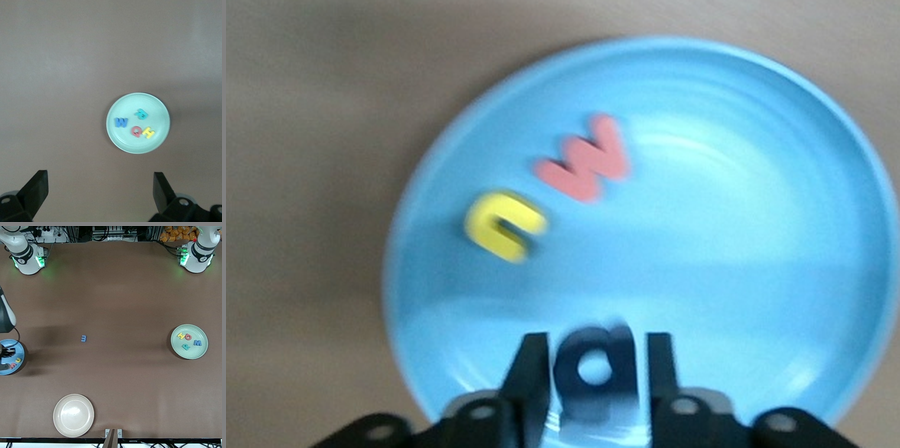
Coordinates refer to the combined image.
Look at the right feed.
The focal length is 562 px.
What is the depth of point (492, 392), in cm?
12.7
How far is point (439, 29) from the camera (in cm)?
20.2
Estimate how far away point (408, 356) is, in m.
0.207
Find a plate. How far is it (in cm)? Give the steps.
Position in the image: (747, 227)
Opposite edges: (394, 352), (882, 168)
Apparent span = √((882 − 394)² + (352 − 168)²) = 522 px
True span ≈ 19.6 cm
Distance = focal length × true span / apparent span = 562 × 19.6 / 522 = 21.1 cm
